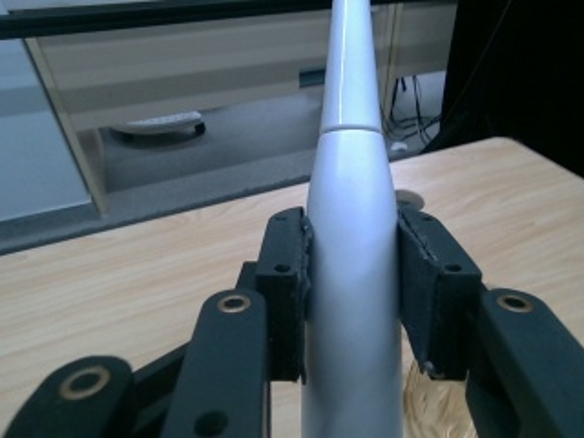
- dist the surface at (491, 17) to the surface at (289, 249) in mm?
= 1463
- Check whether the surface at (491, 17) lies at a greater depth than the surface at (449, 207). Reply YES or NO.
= YES
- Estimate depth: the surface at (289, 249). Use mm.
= 82
